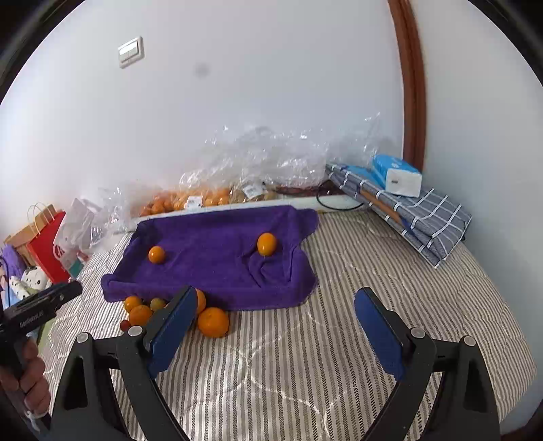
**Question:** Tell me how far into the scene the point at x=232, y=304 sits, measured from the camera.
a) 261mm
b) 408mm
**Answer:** a

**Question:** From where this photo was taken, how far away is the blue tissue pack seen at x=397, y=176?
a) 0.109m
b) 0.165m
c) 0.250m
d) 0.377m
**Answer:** d

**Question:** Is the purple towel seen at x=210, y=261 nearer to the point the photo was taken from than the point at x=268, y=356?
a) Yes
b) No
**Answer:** b

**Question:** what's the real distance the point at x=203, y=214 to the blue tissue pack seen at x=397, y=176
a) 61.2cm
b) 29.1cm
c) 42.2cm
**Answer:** c

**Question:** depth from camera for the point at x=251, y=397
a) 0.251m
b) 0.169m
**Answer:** b

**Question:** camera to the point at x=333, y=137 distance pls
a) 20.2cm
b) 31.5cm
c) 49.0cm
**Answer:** c

